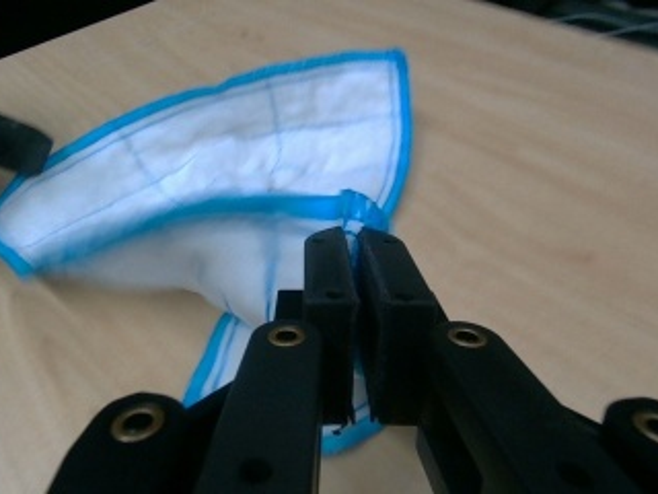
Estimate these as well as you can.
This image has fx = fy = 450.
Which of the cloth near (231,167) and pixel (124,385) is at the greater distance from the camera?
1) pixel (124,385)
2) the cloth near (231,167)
2
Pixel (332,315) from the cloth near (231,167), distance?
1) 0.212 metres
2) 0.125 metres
1
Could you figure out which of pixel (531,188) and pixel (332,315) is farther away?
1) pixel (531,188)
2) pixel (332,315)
1
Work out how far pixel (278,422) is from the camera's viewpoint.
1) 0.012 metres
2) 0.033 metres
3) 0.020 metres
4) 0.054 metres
4
